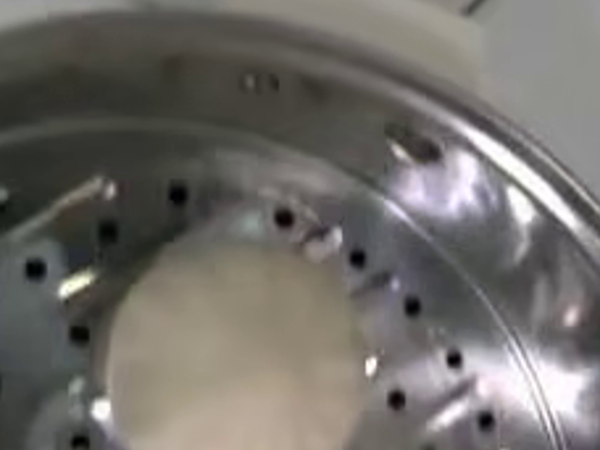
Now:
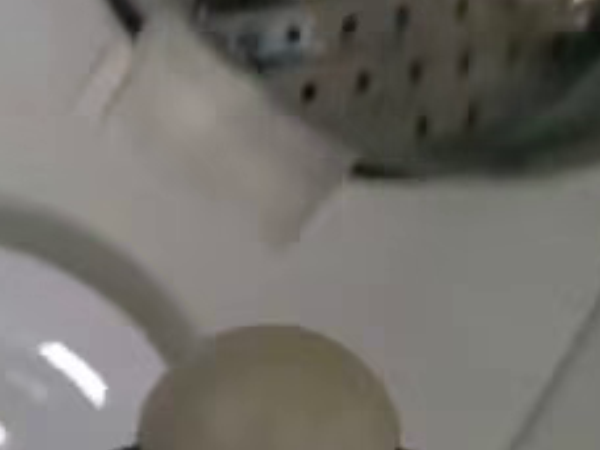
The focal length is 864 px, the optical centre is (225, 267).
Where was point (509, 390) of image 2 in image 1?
out of view
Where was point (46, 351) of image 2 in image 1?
out of view
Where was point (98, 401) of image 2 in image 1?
out of view
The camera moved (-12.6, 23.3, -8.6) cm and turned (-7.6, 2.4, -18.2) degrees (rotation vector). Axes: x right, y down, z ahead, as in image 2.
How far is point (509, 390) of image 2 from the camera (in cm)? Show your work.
Same point in image 1: out of view, so can't triangulate
Estimated depth ≈ 56.0 cm
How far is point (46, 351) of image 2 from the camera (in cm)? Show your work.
Same point in image 1: out of view, so can't triangulate
Estimated depth ≈ 46.1 cm
